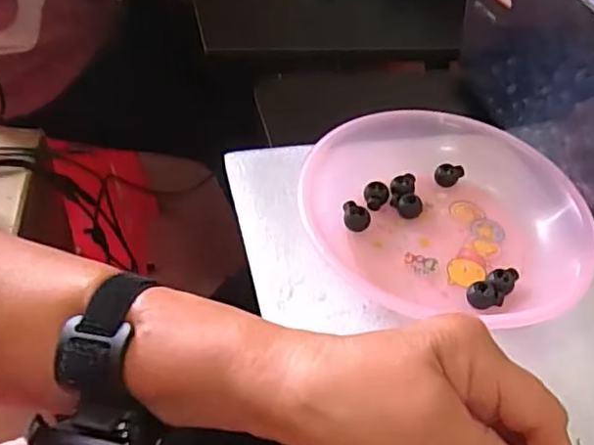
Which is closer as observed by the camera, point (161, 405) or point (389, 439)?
point (389, 439)

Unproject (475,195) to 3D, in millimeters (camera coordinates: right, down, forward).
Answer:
(131, -20, 435)

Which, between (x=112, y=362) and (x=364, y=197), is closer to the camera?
(x=112, y=362)

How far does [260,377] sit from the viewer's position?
0.25 metres

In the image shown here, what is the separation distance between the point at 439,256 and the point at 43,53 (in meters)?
0.65

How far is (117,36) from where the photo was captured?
2.941 ft

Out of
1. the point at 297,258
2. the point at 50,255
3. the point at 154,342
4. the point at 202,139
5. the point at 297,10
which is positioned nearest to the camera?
the point at 154,342

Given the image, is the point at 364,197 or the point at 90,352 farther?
the point at 364,197

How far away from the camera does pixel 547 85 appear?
45.7cm

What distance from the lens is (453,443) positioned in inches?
8.89

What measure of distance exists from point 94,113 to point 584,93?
739mm

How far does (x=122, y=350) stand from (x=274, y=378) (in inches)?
3.01

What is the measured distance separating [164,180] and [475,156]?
0.68m

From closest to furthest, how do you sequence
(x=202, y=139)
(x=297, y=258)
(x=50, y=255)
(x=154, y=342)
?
(x=154, y=342) < (x=50, y=255) < (x=297, y=258) < (x=202, y=139)

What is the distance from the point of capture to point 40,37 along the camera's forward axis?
825 mm

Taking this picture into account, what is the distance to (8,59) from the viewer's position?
2.697 feet

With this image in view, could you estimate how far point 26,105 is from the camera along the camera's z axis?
33.85 inches

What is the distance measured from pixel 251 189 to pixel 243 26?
0.35 meters

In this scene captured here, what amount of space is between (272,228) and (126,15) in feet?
2.06

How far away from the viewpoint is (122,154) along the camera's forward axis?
97.2 centimetres

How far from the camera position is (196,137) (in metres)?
1.01

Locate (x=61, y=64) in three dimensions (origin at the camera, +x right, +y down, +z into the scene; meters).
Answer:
(-0.306, -0.208, 0.851)

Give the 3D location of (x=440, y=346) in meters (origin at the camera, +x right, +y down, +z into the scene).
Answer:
(0.058, 0.050, 0.237)
